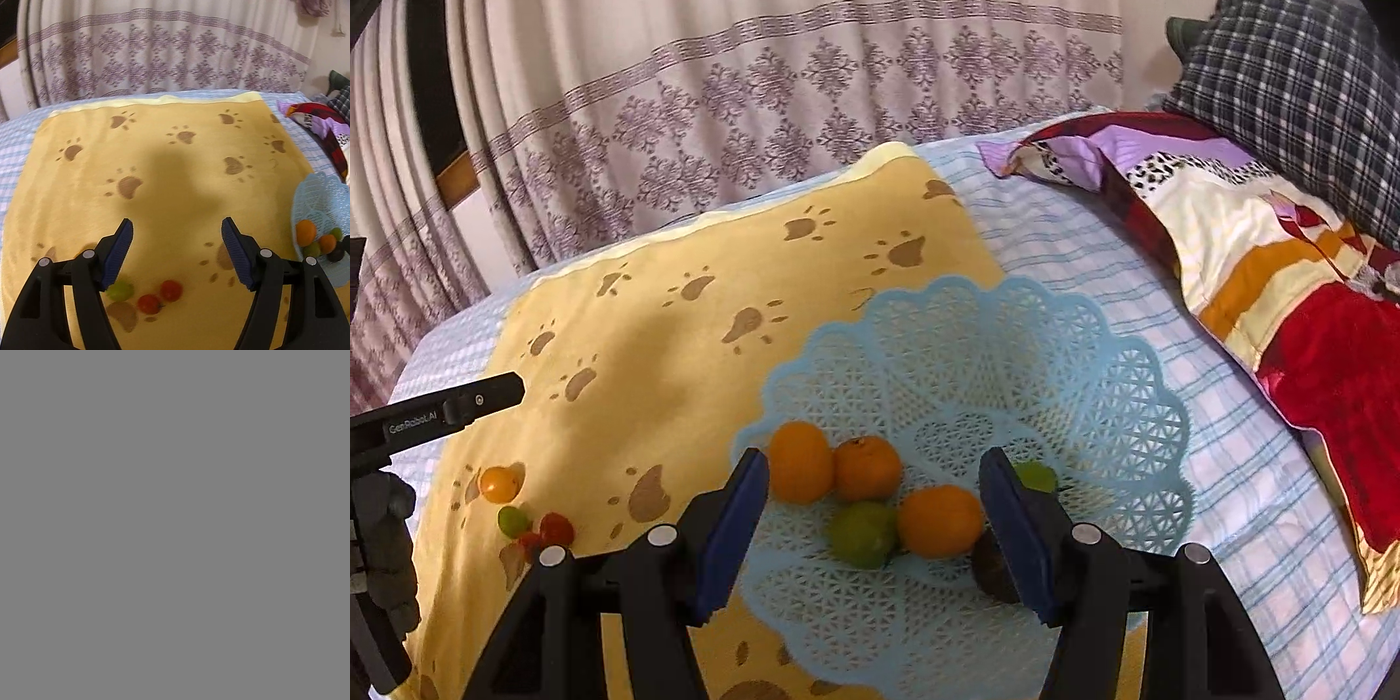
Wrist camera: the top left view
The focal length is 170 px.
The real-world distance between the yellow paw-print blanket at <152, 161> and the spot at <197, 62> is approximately 64 centimeters.
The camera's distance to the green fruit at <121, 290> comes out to 15 centimeters.
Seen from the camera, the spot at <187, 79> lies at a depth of 72 centimeters.
